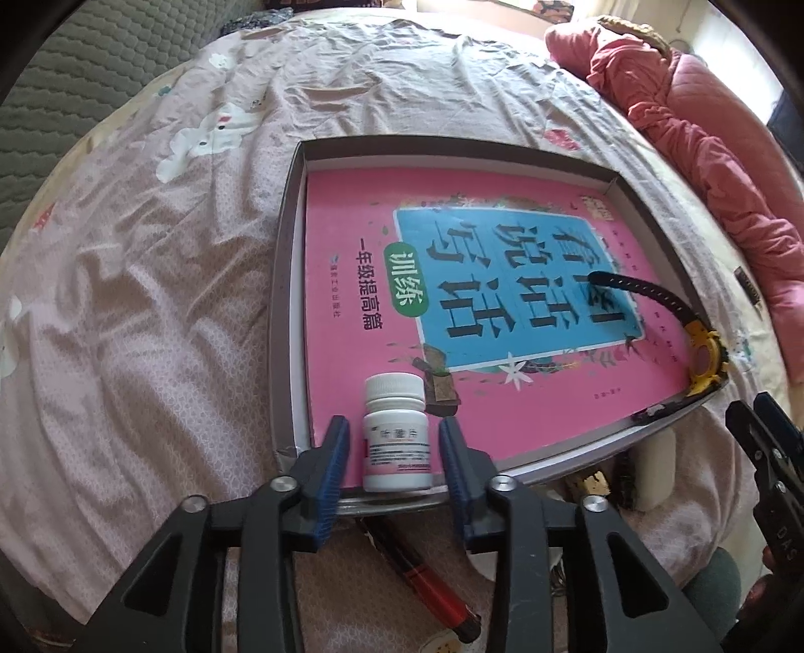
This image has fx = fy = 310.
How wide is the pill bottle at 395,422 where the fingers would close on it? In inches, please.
About 1.0 in
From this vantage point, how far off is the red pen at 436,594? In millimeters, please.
About 98 mm
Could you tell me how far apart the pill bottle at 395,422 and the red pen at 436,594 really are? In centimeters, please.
About 7.9 cm
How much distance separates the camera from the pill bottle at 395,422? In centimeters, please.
About 11.2 cm
